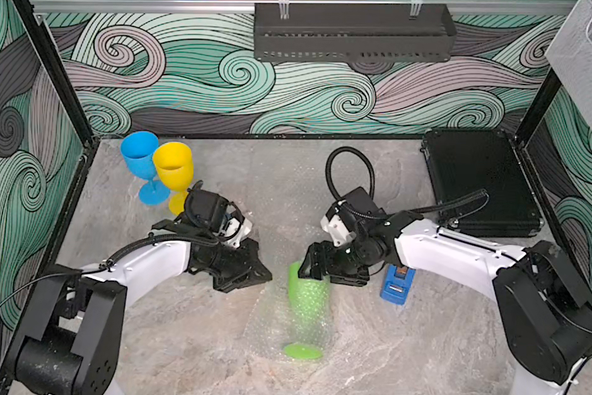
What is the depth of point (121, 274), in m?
0.52
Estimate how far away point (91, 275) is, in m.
0.50
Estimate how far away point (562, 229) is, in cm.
110.9
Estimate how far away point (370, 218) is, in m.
0.75
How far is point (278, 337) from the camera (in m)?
0.89
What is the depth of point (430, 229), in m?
0.65
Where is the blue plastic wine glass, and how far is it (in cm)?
(137, 147), 99.2 cm
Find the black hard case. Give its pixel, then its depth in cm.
(481, 188), 63.2 cm
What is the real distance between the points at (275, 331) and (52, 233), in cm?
60.1
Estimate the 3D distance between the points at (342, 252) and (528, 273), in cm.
33.4
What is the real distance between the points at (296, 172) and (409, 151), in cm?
31.5
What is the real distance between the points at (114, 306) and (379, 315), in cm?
59.6
